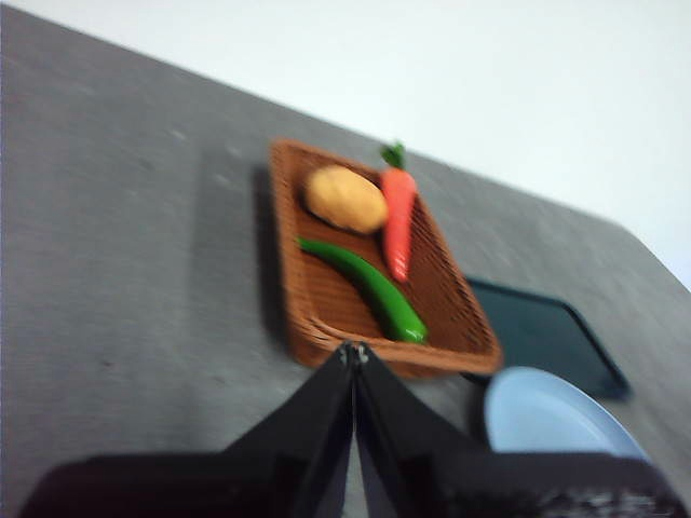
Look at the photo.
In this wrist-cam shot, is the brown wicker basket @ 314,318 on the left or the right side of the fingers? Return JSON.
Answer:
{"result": "left"}
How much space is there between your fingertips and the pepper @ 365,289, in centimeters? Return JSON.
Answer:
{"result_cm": 33.2}
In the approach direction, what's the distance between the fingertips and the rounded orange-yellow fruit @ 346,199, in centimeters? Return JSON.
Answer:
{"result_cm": 38.8}
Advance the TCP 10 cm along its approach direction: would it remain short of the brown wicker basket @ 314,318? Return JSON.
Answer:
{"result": true}
